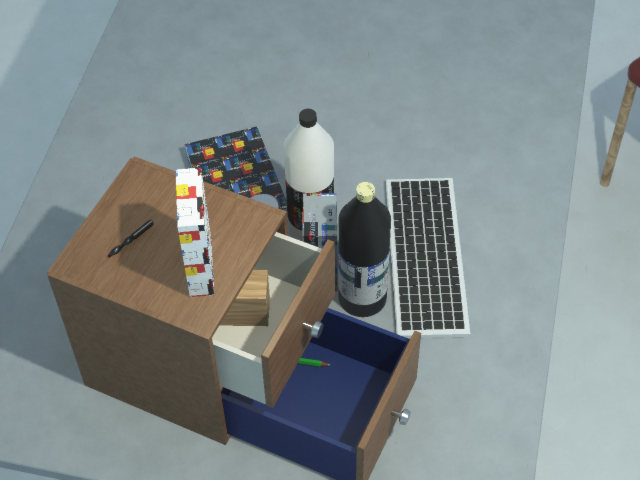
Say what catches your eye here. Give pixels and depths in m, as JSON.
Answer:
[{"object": "keyboard", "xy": [426, 259], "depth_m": 2.219}]

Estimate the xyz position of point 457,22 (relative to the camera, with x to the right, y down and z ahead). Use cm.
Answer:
(29.9, -47.4, 261.6)

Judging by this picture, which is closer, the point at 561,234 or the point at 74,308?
the point at 74,308

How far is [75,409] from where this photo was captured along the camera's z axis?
2.06 meters

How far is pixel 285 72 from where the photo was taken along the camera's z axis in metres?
2.53

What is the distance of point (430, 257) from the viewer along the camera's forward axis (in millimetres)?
2218

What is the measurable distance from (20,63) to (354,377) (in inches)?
84.45

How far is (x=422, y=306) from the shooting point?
2154 millimetres

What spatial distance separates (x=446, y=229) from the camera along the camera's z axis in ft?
7.40

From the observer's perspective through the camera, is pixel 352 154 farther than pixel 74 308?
Yes

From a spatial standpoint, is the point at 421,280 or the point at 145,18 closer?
the point at 421,280

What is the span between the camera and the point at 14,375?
2099mm

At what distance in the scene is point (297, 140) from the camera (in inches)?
81.20

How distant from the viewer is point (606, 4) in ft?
12.87

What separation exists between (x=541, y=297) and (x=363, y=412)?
407 millimetres

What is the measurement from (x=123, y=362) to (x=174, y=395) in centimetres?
9.8

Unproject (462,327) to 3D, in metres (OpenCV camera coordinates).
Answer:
(0.252, 0.155, 2.126)

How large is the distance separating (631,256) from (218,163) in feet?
4.76
